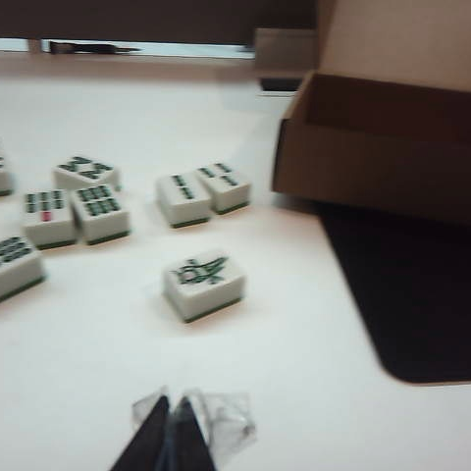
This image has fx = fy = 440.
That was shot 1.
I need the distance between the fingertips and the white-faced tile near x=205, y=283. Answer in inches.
6.7 inches
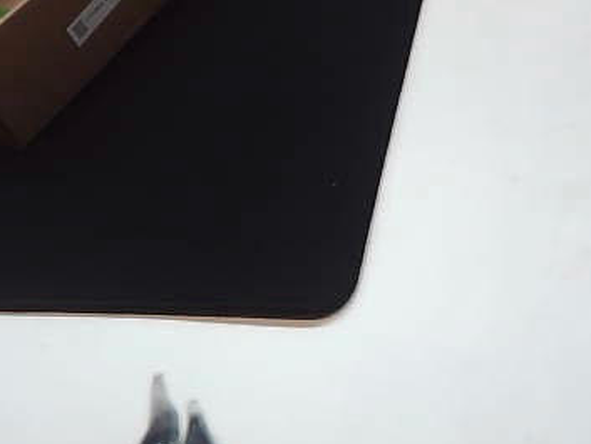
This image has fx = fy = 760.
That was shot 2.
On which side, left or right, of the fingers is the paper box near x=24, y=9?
left
